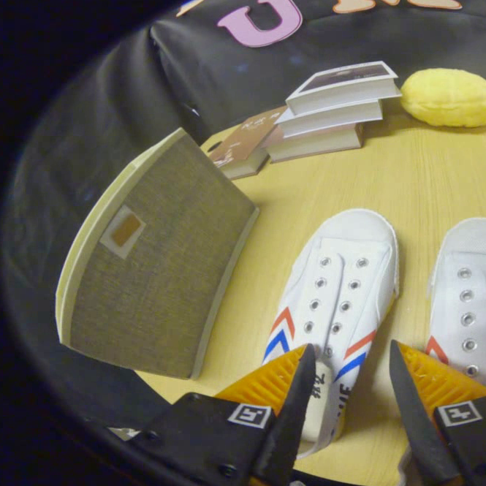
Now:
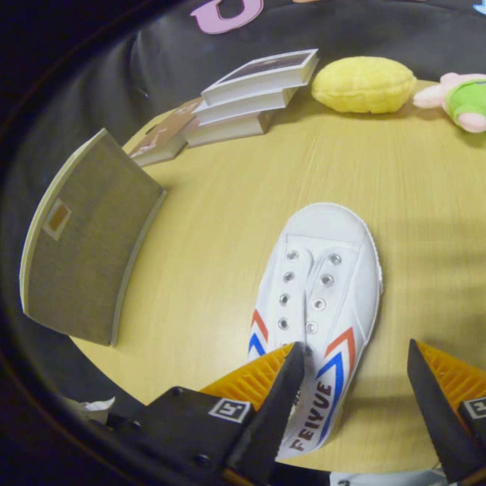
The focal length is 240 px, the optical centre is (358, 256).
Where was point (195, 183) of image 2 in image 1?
[295, 199]
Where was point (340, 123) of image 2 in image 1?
[438, 137]
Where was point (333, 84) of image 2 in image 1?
[430, 96]
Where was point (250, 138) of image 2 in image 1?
[345, 152]
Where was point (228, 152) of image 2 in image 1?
[326, 166]
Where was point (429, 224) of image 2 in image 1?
out of view
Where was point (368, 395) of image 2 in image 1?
out of view
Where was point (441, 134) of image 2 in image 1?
out of view
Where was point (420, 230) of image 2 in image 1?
out of view
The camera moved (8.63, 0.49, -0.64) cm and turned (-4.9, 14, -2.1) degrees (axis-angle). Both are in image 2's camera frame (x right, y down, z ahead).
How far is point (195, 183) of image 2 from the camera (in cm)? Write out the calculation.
Match in image 1: (295, 199)
Lens distortion: too large to triangulate
Estimated depth ≈ 28.5 cm
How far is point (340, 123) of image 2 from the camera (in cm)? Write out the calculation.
Match in image 1: (438, 137)
Lens distortion: too large to triangulate
Estimated depth ≈ 32.0 cm
